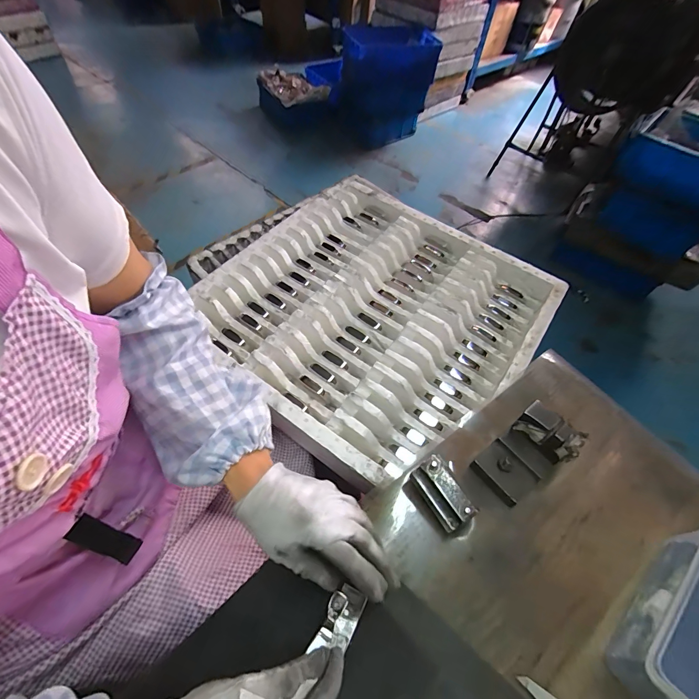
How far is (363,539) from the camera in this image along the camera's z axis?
324mm

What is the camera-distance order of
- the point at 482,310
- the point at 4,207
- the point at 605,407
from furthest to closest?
the point at 482,310, the point at 605,407, the point at 4,207

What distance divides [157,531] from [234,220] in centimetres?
203.4

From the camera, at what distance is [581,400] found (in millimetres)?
496

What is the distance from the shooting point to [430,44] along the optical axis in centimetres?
210.4

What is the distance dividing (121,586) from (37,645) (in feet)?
0.238

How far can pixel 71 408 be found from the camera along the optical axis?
9.42 inches

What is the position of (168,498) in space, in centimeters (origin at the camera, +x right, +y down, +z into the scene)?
(-21.9, 17.9, 43.6)

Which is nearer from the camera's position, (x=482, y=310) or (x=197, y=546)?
(x=197, y=546)

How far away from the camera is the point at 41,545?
26.0 centimetres

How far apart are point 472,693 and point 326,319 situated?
0.500 m

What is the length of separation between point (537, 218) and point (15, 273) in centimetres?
239.0

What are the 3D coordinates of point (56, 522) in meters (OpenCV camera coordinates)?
(-0.219, 0.129, 0.270)

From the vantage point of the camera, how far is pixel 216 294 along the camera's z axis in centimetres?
64.5

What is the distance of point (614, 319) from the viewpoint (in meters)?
1.774

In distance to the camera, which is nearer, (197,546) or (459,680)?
(459,680)

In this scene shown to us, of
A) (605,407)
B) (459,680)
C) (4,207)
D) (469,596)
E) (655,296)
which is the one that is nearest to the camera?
(4,207)

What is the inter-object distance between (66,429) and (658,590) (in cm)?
54.8

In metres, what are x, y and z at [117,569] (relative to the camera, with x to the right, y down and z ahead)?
(-0.236, 0.223, 0.368)

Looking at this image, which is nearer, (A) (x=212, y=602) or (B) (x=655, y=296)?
(A) (x=212, y=602)

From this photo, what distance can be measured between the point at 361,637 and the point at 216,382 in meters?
0.276

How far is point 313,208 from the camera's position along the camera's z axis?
2.597 feet

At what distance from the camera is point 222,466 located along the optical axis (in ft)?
1.106
